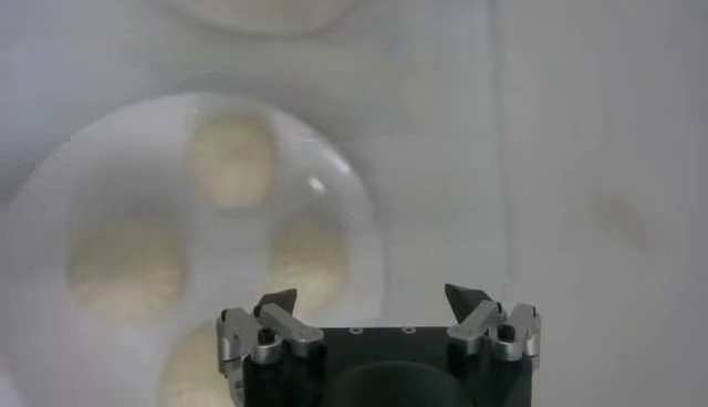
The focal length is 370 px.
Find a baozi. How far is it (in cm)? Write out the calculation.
Location: (233, 160)
Edge pixels: (233, 112), (233, 205)
Size in the image = 205 - 112 = 93 px
Physical size ≈ 8.6 cm
Depth = focal length × physical size / size in the image = 370 × 8.6 / 93 = 34.2 cm
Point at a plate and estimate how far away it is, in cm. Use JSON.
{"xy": [358, 210], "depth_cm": 37.8}
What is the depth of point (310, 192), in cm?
36.9
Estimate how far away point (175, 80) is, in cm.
33.5
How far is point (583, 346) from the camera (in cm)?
52.1
